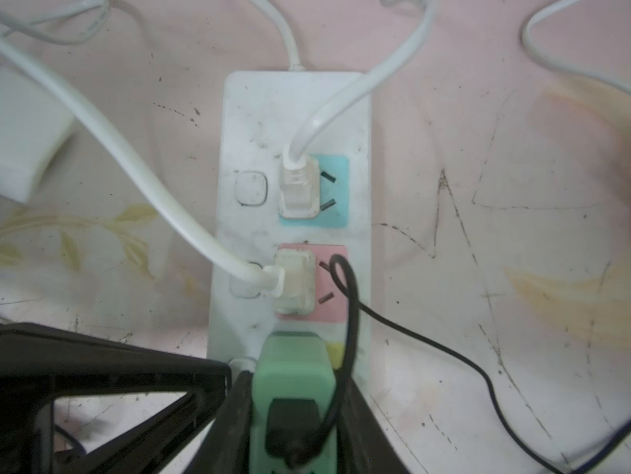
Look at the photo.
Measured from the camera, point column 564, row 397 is six inches away.
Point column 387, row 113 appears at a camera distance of seven inches.
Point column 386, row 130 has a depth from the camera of seven inches.
